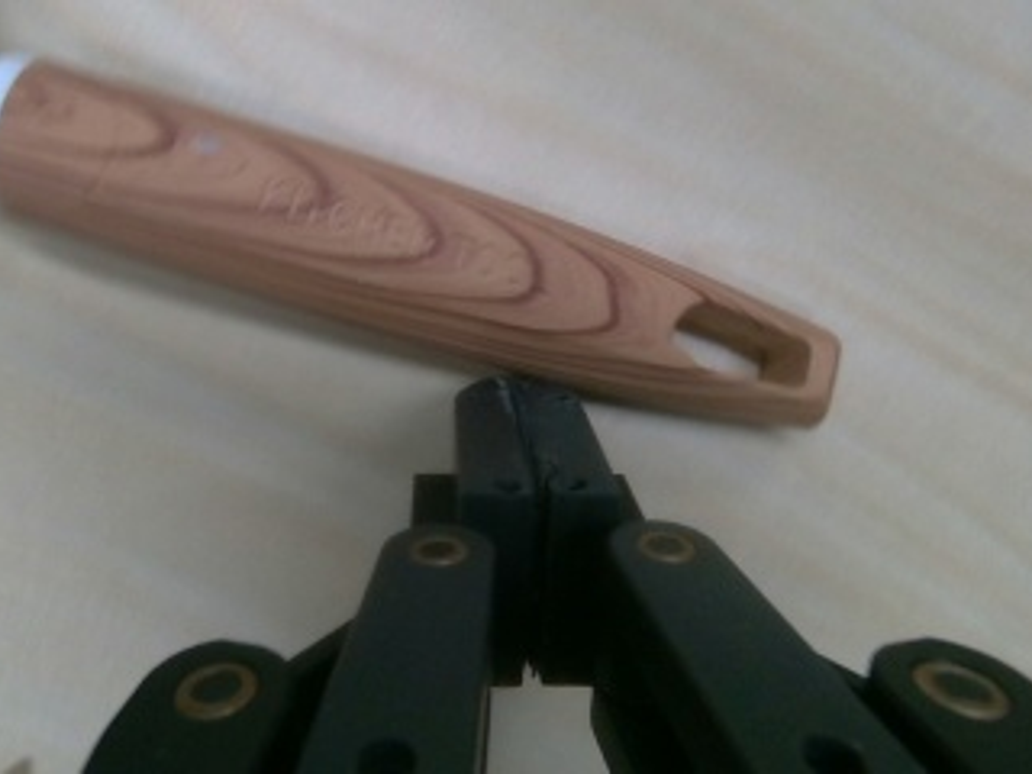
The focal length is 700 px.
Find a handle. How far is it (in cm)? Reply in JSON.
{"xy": [288, 217], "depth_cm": 11.0}
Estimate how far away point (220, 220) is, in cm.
10.9
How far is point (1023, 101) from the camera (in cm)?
13.3
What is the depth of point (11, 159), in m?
0.105
